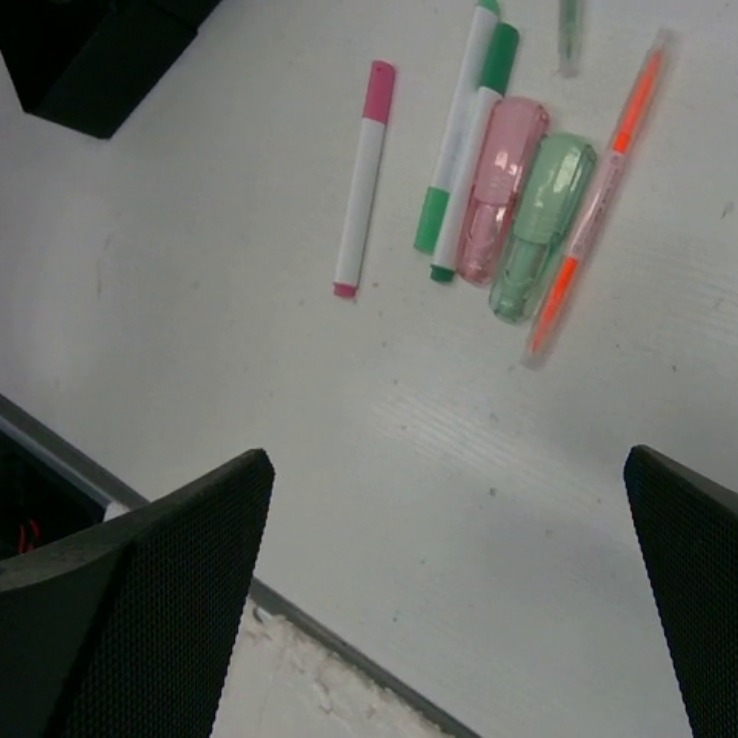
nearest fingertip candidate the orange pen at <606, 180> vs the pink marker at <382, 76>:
orange pen
